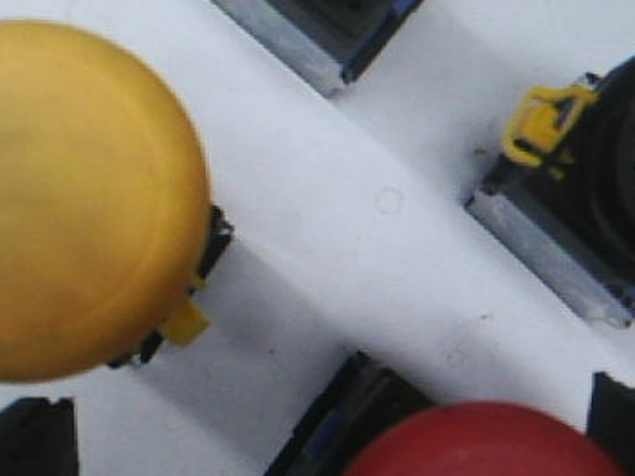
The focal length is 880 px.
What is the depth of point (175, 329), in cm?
12.9
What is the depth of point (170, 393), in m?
0.166
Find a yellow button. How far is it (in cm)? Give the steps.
Position in the image: (22, 201)
Edges: (21, 22), (21, 379)
Apparent span = 379 - 22 = 357 px
Physical span ≈ 3.8 cm
Depth = focal length × physical span / apparent span = 880 × 3.8 / 357 = 9.4 cm
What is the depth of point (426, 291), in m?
0.173
